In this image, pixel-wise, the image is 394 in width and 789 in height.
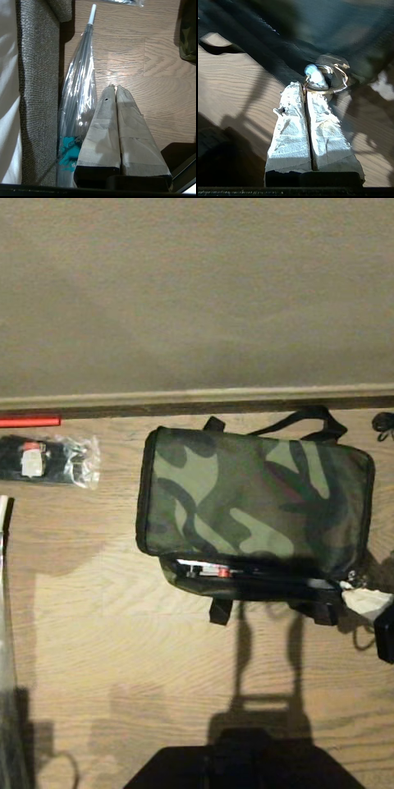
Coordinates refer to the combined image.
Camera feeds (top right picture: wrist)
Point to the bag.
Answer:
[331, 24]

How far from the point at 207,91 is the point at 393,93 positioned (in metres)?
0.392

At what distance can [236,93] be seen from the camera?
382mm

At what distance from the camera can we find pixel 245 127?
390 mm

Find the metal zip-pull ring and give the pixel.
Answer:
[329,82]

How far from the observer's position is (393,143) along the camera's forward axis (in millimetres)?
274

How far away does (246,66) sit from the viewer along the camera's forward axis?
0.357 m

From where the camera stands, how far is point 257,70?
34.8 cm

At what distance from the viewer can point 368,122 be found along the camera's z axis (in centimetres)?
28.2

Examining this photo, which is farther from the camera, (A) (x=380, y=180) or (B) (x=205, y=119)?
(B) (x=205, y=119)

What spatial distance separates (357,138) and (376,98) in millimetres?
74

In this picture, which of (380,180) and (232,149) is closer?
(380,180)

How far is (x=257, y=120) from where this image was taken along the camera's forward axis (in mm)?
372

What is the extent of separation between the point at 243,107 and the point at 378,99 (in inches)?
10.42

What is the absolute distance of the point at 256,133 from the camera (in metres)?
0.380

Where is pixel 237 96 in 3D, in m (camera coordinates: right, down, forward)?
(-0.129, -0.002, 0.382)

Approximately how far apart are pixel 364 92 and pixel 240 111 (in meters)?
0.256

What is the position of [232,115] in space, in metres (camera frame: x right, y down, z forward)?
(-0.148, 0.042, 0.400)
